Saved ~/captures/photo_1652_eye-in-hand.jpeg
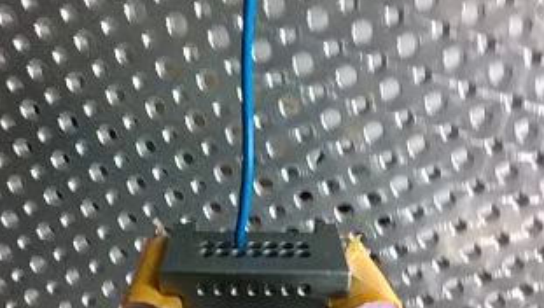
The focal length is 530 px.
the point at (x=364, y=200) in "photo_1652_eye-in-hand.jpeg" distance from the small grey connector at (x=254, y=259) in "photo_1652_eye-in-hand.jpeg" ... 142 mm
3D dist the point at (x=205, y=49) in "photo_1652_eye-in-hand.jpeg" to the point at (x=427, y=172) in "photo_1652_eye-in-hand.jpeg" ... 115 mm
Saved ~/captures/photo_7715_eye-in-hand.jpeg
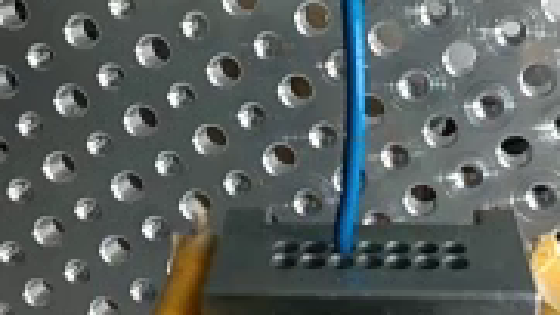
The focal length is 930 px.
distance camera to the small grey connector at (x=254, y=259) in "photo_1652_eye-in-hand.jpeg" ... 114 mm
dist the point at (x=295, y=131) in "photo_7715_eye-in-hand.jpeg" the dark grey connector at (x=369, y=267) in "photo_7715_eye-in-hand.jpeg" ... 136 mm
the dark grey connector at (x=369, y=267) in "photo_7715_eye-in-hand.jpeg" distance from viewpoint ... 118 mm
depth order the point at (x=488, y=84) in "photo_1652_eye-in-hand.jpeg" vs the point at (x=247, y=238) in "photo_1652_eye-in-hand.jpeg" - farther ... the point at (x=488, y=84) in "photo_1652_eye-in-hand.jpeg"
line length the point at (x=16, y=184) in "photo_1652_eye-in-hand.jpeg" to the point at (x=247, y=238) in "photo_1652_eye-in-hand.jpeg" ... 191 mm
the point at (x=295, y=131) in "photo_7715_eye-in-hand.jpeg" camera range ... 252 mm
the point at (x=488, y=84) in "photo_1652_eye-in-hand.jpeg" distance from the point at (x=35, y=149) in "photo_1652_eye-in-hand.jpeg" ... 213 mm
